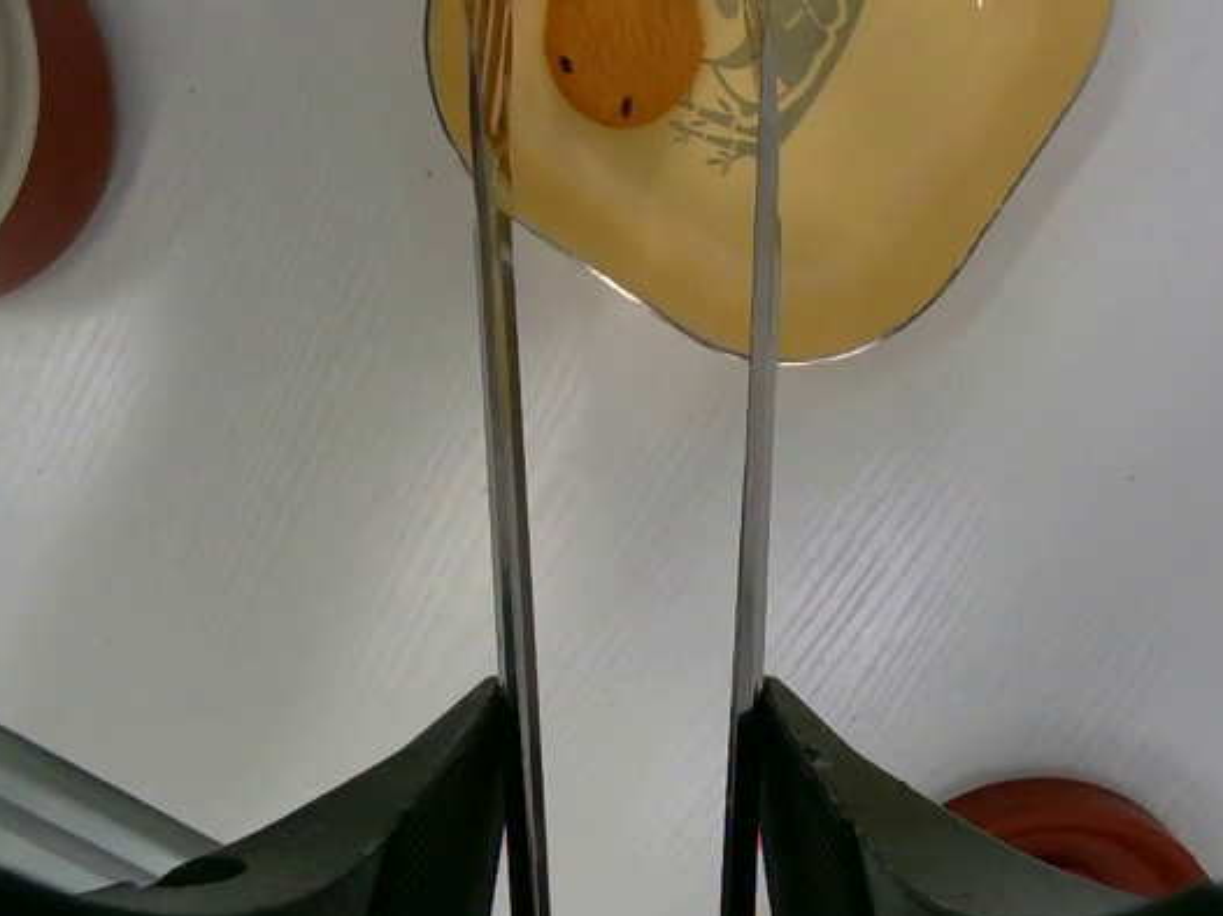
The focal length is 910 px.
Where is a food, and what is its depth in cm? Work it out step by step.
Position in the image: (621, 56)
Opposite edges: (547, 63), (701, 63)
Span in pixels = 701 - 547 = 154 px
Real span: about 4.0 cm
Distance = focal length * real span / span in pixels = 910 * 4.0 / 154 = 23.6 cm
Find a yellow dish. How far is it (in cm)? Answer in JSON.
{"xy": [921, 105], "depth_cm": 23.7}
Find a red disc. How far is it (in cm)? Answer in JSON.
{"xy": [1086, 831], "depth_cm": 27.8}
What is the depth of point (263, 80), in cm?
24.3
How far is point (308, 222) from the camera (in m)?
0.25
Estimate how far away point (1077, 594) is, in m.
0.28
